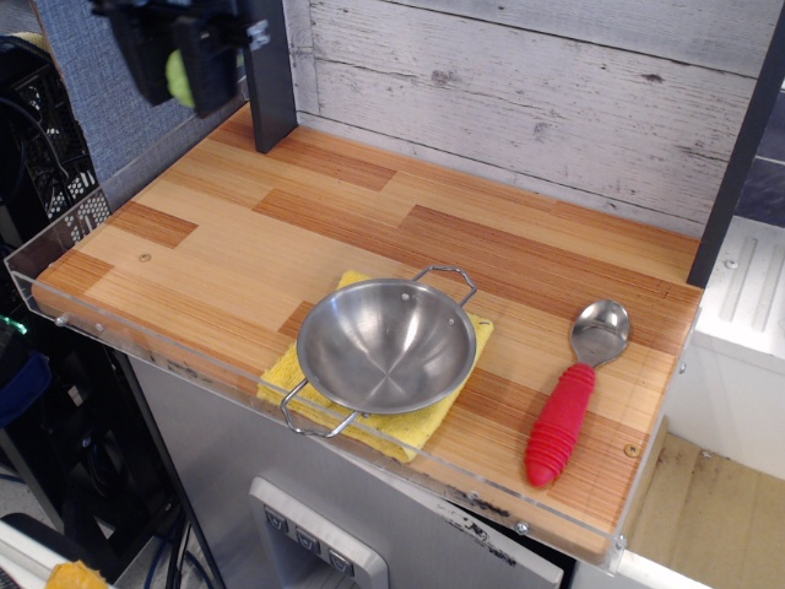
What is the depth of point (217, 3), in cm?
33.4
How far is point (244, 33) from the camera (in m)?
0.33
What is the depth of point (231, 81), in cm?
36.8
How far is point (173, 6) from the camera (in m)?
0.35
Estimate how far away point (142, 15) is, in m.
0.35
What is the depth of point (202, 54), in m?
0.34
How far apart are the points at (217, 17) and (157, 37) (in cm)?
5.9
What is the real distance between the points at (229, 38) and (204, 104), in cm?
3.7
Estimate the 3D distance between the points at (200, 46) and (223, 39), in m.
0.01
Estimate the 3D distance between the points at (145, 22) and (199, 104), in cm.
4.6
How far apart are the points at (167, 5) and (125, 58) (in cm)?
3.5
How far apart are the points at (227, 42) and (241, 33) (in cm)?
1.1
